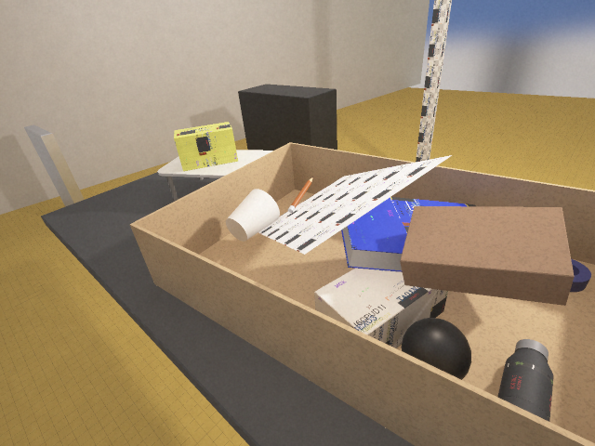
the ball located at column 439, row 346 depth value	331 mm.
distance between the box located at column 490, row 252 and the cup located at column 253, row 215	351 mm.
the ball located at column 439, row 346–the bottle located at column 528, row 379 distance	87 mm.
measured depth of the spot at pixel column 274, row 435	337 mm.
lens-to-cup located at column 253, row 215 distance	553 mm.
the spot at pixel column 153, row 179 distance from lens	946 mm.
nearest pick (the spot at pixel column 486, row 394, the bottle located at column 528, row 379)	The spot at pixel column 486, row 394.
